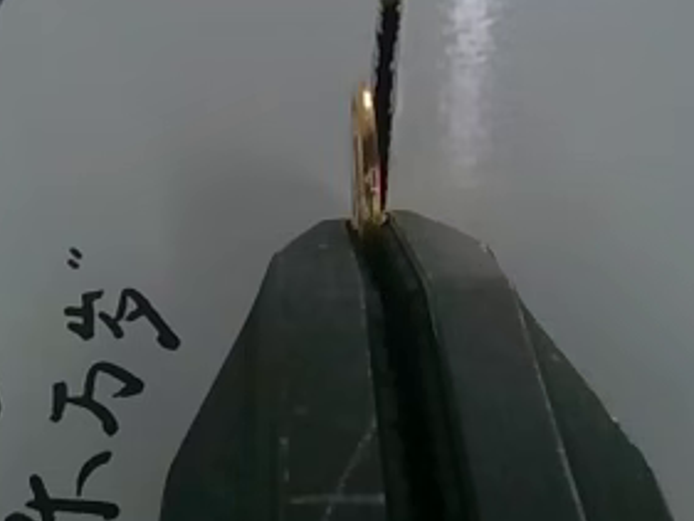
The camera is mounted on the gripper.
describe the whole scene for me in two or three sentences two dark gripper fingers come up from the bottom of the view, with a thin, shiny gold piece seen edge-on at their tips. behind them is a plain grey surface with a dark line running up from the tips and a pale glare streak near the top. black handwriting runs along the left side.
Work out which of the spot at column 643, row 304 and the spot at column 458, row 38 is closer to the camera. the spot at column 643, row 304
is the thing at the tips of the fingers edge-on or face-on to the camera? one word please edge-on
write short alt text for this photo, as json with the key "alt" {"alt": "dark gripper fingers with a thin gold piece at their tips, over a grey surface with black handwriting"}
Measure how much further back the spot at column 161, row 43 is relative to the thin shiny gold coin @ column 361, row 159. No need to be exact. roughly 0.04 m
